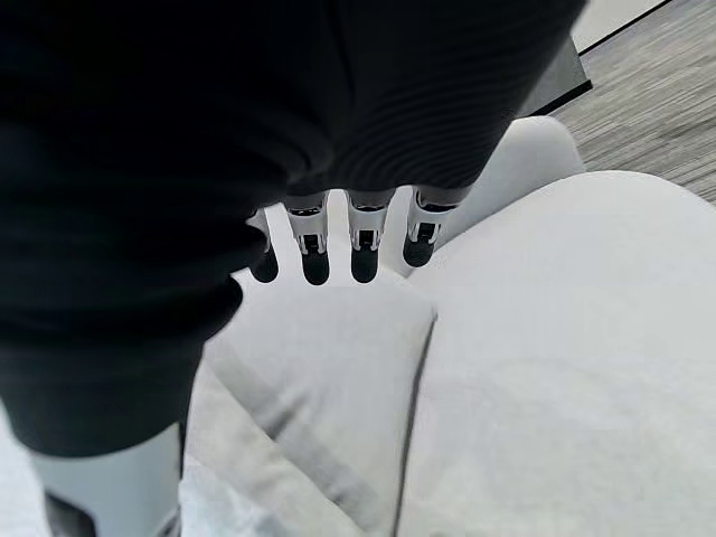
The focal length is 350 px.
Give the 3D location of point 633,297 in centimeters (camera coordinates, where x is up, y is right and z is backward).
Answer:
(-1.2, 30.4, -36.7)

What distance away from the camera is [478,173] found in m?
0.101

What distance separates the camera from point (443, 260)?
63.5cm

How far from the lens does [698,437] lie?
9.80 inches

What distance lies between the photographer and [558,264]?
1.527 ft

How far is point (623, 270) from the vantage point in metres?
0.402

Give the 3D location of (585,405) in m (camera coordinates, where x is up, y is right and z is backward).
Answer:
(-0.105, 0.213, -0.309)

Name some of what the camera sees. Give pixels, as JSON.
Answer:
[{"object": "sofa cushion", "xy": [326, 368]}]

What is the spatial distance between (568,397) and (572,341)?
0.068 metres

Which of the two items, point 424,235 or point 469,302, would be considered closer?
point 424,235

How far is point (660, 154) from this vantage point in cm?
115.7

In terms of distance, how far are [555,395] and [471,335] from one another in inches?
5.26

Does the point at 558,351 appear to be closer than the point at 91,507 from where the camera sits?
No

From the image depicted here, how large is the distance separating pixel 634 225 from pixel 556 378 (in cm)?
25.5

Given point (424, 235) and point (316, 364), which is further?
point (316, 364)

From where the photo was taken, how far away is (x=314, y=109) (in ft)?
0.205

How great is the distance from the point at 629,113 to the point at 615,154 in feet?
1.032

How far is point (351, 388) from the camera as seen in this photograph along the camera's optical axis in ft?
1.053
